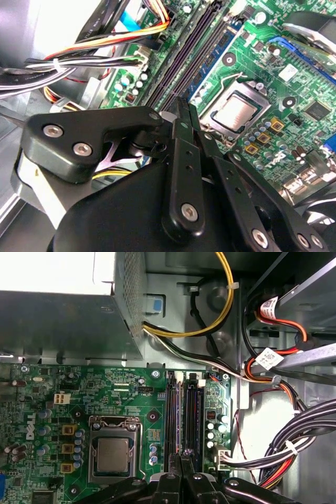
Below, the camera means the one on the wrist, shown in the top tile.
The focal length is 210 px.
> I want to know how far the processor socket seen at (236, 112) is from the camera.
20.5 centimeters
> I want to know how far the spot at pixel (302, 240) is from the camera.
8.2 centimeters
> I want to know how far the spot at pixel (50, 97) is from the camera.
19.0 centimeters
